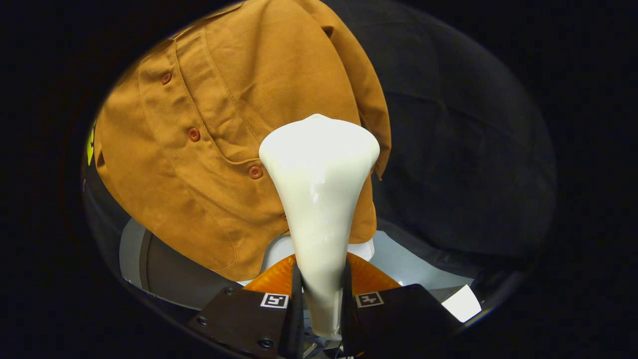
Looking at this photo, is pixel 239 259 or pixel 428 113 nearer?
pixel 239 259

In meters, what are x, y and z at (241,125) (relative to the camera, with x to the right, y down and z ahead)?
(-0.073, -0.063, 0.126)

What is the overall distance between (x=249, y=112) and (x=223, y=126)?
1.11 inches

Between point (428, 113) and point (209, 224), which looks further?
point (428, 113)

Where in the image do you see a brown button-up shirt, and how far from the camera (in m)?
(224, 124), 0.119 m

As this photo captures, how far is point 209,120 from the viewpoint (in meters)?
0.11

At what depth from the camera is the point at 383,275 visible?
0.300ft

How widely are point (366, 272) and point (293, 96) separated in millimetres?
179

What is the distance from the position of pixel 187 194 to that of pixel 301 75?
18.6 centimetres

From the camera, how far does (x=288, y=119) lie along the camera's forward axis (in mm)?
140

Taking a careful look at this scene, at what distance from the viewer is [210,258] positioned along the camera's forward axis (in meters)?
0.16

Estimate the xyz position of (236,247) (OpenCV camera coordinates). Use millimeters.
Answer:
(-112, 92, 179)

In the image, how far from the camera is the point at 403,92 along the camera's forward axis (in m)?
0.39

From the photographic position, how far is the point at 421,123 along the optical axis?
1.348 feet

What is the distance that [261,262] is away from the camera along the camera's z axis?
0.19 metres

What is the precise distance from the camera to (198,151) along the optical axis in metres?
0.12

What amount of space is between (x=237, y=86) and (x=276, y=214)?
0.16 m

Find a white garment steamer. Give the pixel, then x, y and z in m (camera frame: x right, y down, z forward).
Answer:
(319, 199), at (-0.002, 0.010, 0.110)

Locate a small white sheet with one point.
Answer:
[461,302]

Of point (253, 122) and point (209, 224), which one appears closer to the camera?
point (253, 122)
